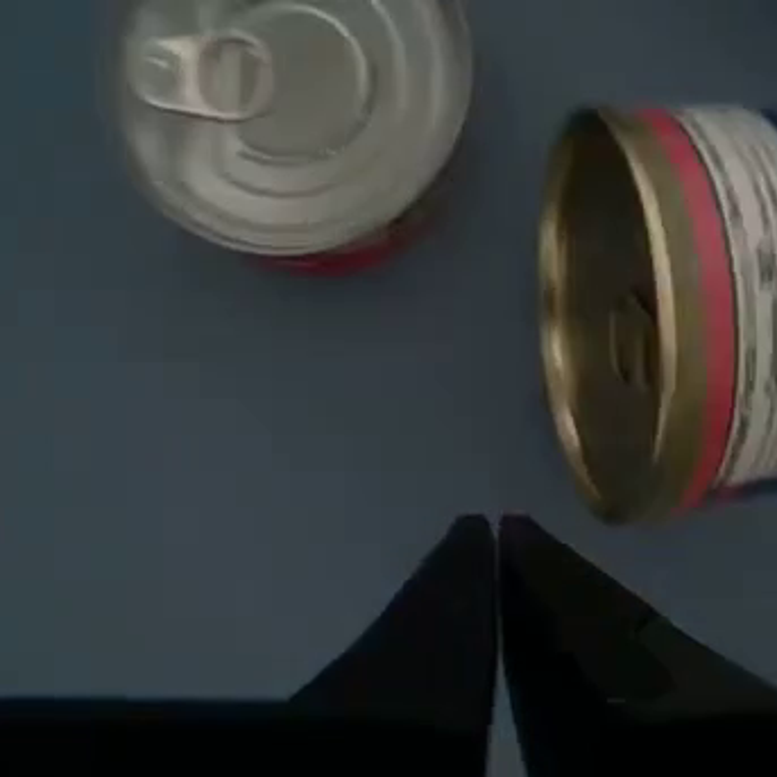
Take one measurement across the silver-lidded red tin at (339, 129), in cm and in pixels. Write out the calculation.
Real size ≈ 7.8 cm
Edges: (121, 129), (460, 129)
Size in the image = 460 - 121 = 339 px
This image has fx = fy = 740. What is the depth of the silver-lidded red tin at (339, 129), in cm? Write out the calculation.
Distance = focal length * real size / size in the image = 740 * 7.8 / 339 = 17.0 cm
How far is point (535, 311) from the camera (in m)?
0.20
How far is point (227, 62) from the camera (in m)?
0.17
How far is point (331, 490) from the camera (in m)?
0.20
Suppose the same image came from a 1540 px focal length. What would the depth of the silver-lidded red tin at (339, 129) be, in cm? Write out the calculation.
Distance = focal length * real size / size in the image = 1540 * 7.8 / 339 = 35.4 cm
